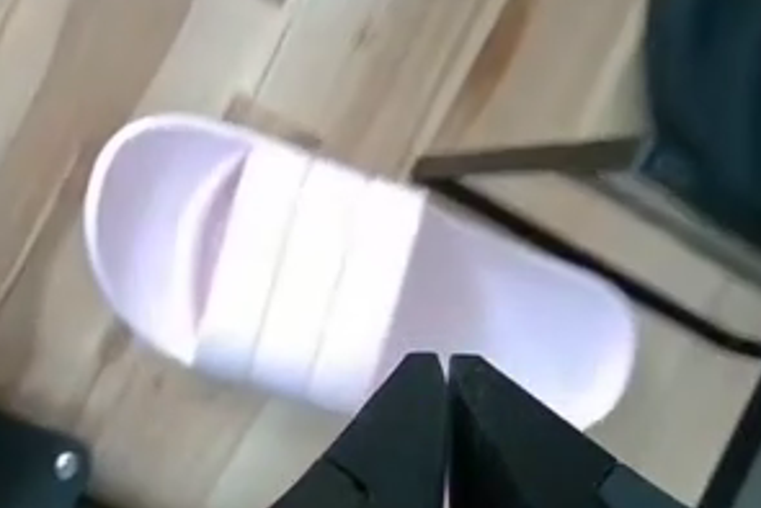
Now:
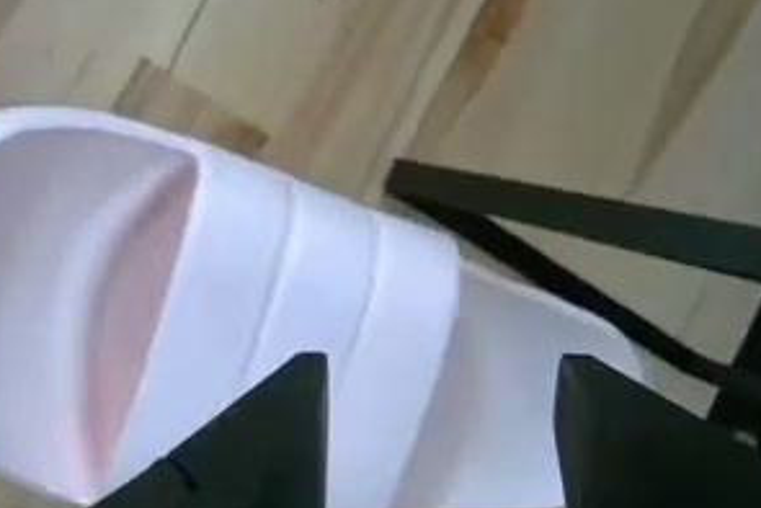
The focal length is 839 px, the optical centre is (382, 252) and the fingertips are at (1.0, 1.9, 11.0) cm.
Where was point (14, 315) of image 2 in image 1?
[154, 240]
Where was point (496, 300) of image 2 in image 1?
[504, 259]
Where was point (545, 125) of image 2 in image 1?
[548, 130]
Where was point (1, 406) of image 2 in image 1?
[143, 297]
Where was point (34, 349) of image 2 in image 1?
[165, 262]
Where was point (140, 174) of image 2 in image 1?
[224, 157]
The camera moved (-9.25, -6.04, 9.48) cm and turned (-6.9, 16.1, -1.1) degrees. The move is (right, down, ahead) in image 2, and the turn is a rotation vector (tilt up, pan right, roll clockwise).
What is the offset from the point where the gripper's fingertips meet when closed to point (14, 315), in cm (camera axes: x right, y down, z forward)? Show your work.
Match in image 1: (154, 240)
Lens distortion: small
Corrected for the turn = (154, 240) rotated by (6.9, -16.1, 1.1) degrees = (-131, 122)
Shift in y = 122 − 315 = -193 px
Pixels from centre = 122 − 252 = -130 px
Depth = (focal length × move down − pixels from centre × move ahead) / shift = (839 × (-6.04) − (-130) × 9.48) / (-193) = (-5067.56 − (-1232.4)) / (-193) = -3835.16 / (-193) = 19.9 cm
Right of the camera = (x − centre x) × depth / focal length = (14 − 382) × 19.9 / 839 = -8.7 cm
Down from the camera = (y − centre y) × depth / focal length = (315 − 252) × 19.9 / 839 = 1.5 cm
Offset = (right, down, depth) − fingertips = (-8.7, 1.5, 19.9) − (1.0, 1.9, 11.0) = (-9.7, -0.4, 8.9) cm
Is that point where the fingertips would close? no
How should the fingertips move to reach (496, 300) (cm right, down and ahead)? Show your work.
Match in image 1: (504, 259)
Lens distortion: small
Corrected for the turn = (504, 259) rotated by (6.9, -16.1, 1.1) degrees = (267, 157)
Shift in x = 267 − 496 = -229 px
Pixels from centre = 267 − 382 = -115 px
Depth = (focal length × move right − pixels from centre × move ahead) / shift = (839 × (-9.25) − (-115) × 9.48) / (-229) = (-7760.75 − (-1090.2)) / (-229) = -6670.55 / (-229) = 29.1 cm
Right of the camera = (x − centre x) × depth / focal length = (496 − 382) × 29.1 / 839 = 4.0 cm
Down from the camera = (y − centre y) × depth / focal length = (300 − 252) × 29.1 / 839 = 1.7 cm
Offset = (right, down, depth) − fingertips = (4.0, 1.7, 29.1) − (1.0, 1.9, 11.0) = (3.0, -0.2, 18.1) cm
Is that point where the fingertips would close? no
